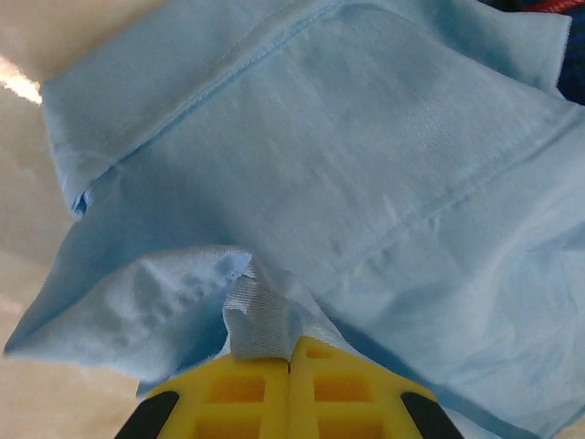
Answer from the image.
the point at 107,54 depth (from camera) (millimeters) ... 132
the point at 364,387 camera depth (millimeters) ... 70
camera-to-point at 137,89 distance (millimeters) ... 139
